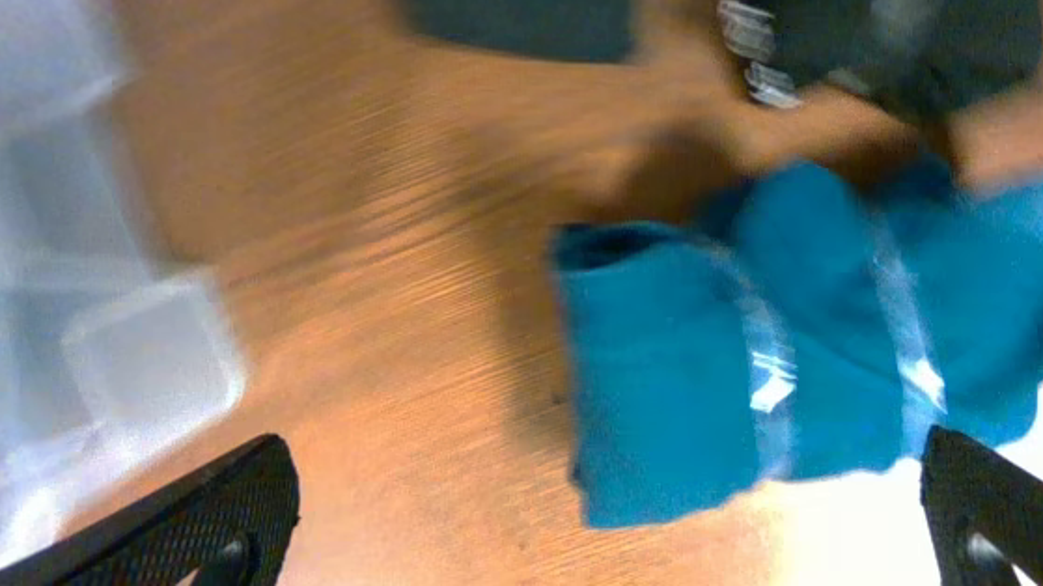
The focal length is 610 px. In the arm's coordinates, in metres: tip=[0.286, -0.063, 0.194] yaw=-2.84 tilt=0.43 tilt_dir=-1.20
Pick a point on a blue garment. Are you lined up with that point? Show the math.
Blue garment: pixel (1027, 260)
Going straight down, the gripper lands at: (595, 350)
Offset right in the image ≈ 0.164 m
Offset up in the image ≈ 0.032 m
Image right, in the arm's axes = (cos(yaw), sin(yaw)) = (cos(-2.84), sin(-2.84)) = (-0.955, -0.297)
Image up, in the arm's axes = (-sin(yaw), cos(yaw)) = (0.297, -0.955)
Move = offset right · image right + offset up · image up = 0.164 · (-0.955, -0.297) + 0.032 · (0.297, -0.955) = (-0.147, -0.079) m
New position = tip + move = (0.286, -0.063) + (-0.147, -0.079) = (0.139, -0.142) m
Length of the move = √((-0.147)² + (-0.079)²) = 0.167 m
Lined up (within 0.02 m)? 0.167 ≥ 0.02, so no
